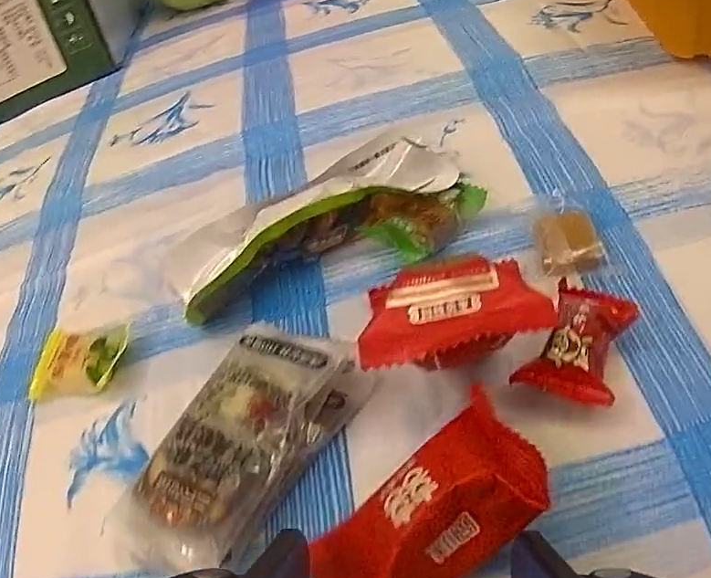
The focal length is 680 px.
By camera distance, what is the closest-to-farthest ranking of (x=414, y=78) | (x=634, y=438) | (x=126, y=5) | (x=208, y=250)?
(x=634, y=438), (x=208, y=250), (x=414, y=78), (x=126, y=5)

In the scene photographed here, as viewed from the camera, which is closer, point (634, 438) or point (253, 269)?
point (634, 438)

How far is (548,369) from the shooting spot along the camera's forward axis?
0.608 feet

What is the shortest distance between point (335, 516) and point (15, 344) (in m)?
0.178

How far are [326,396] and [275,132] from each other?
0.180m

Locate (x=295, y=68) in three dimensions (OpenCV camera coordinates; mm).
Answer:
(-36, -130, 387)

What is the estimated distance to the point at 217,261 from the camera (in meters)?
0.261

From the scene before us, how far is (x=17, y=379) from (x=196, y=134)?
162 mm

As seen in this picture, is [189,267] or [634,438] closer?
[634,438]

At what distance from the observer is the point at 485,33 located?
366 millimetres

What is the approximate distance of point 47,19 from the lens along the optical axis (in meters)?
0.437

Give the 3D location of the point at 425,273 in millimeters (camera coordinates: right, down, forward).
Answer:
(19, -4, 188)

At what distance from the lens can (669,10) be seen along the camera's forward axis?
283 millimetres

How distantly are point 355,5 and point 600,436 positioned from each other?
358 millimetres

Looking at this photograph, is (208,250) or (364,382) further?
(208,250)

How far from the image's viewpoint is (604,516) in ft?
0.538

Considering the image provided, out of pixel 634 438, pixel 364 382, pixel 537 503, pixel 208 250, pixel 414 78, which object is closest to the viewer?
pixel 537 503

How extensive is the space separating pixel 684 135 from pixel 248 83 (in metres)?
0.241

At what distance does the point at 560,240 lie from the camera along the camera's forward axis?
22.5cm

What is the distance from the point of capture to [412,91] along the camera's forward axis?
0.335 meters

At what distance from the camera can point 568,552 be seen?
0.160 meters

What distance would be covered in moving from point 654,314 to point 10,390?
0.250 metres

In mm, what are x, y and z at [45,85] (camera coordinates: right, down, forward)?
(-236, -160, 467)
